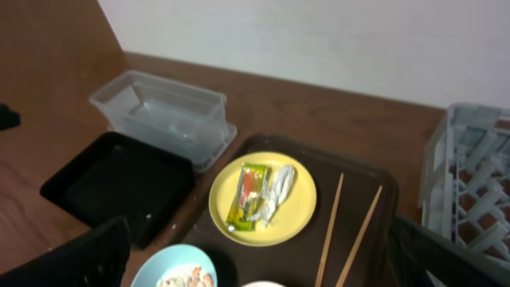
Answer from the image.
Q: find the forward offset of the green-yellow-orange snack wrapper from the fingertips along the tool axis
(in centimetres) A rough figure will do.
A: 33cm
Q: Describe the move, relative to the hand, that would put the fingertips at the bowl at x=178, y=255. (in centimetres) A rough figure will do.
A: left 11cm / down 24cm / forward 20cm
Q: What lateral offset separates the plate at x=295, y=211 from the gripper's fingertips (centimetres)? A rough figure will do.
A: right 7cm
Q: How far is the plate at x=295, y=211 beyond where the jaws currently end, along the gripper axis (centimetres)? A rough figure will do.
A: 27cm
